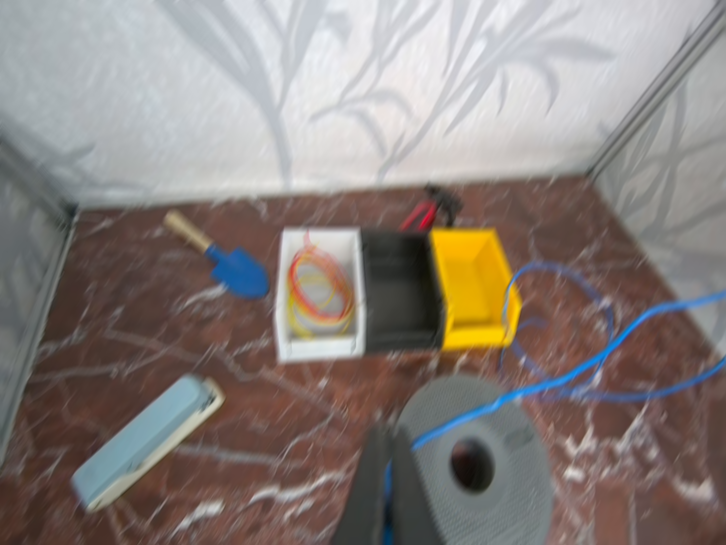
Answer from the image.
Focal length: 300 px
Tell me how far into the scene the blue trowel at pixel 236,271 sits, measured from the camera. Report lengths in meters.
0.530 metres.
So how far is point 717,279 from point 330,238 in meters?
0.791 metres.
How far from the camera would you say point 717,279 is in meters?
0.571 metres.
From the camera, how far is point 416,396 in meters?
0.390 metres.
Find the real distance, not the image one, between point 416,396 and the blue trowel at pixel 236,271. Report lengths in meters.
0.347 metres.
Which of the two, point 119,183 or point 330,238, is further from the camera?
Point 119,183.
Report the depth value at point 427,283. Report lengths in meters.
0.501 metres.
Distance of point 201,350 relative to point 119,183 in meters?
0.354 metres.
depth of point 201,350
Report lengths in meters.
0.470 metres.
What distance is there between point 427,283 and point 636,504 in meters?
0.415 metres.
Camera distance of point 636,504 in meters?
0.400 metres.
